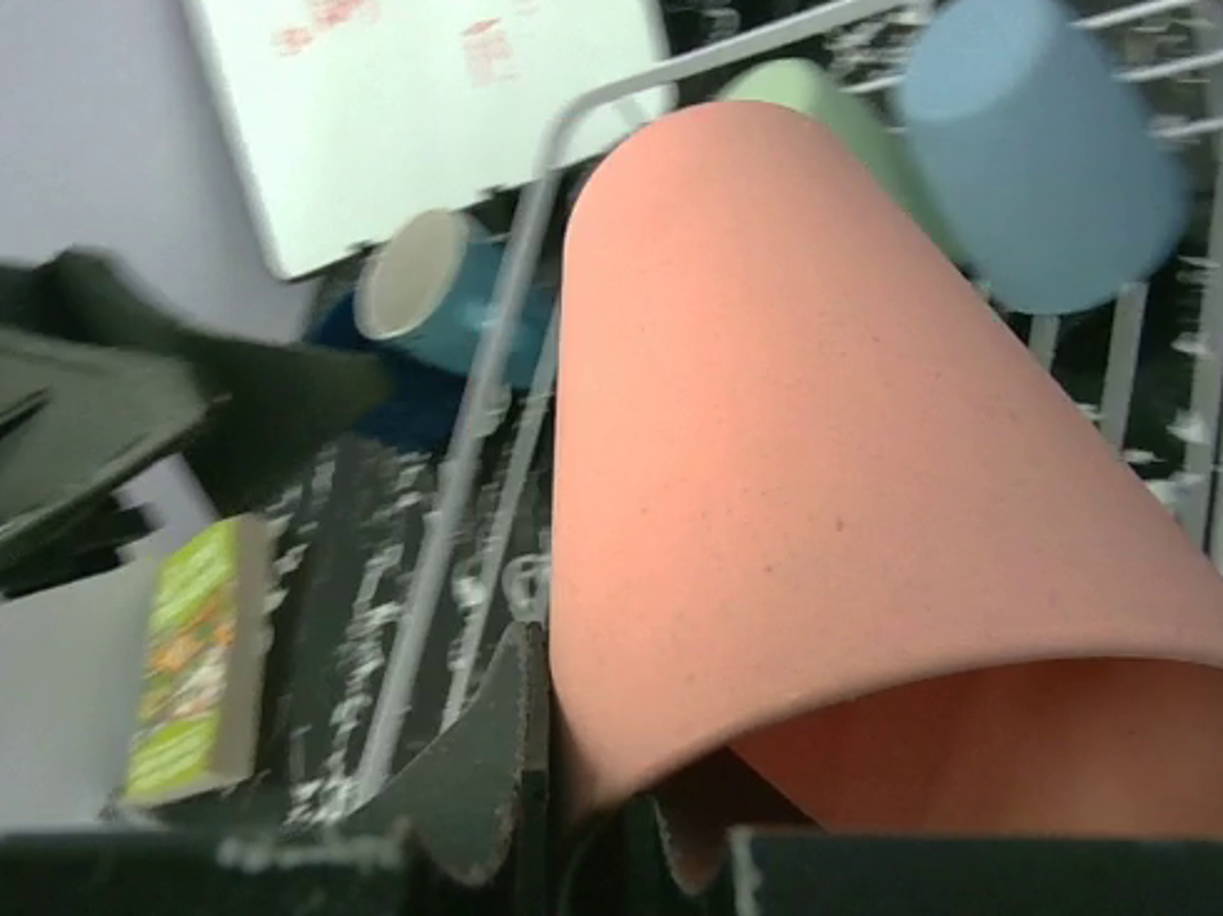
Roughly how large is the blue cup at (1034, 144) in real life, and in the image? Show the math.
Actual size ~ 11.8 cm
Edges: (955, 1), (1117, 291)
Size in the image = sqrt((1117 - 955)**2 + (291 - 1)**2) = 332 px
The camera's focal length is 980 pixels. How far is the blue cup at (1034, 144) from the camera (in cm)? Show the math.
Depth = focal length * actual size / size in the image = 980 * 11.8 / 332 = 34.8 cm
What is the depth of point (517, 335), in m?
0.562
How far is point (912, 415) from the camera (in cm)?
10.0
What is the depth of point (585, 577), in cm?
10.8
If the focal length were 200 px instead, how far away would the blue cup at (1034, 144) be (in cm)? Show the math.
Depth = focal length * actual size / size in the image = 200 * 11.8 / 332 = 7.1 cm
